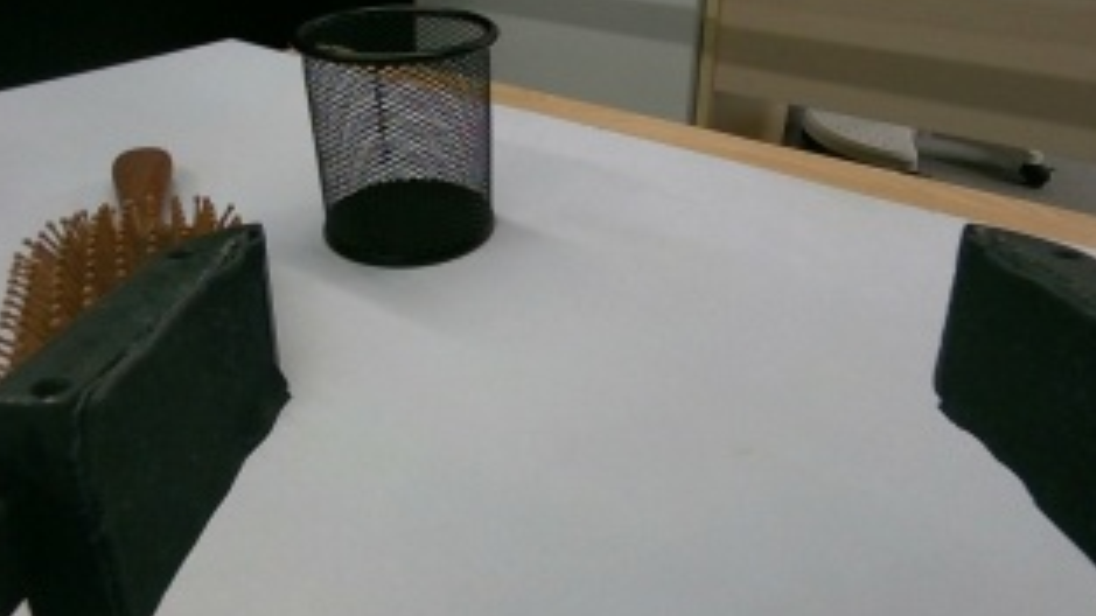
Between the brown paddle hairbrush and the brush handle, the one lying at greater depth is the brush handle.
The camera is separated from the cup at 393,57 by 302 mm.
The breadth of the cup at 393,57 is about 75 mm.
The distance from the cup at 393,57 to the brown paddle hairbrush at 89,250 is 146 mm.
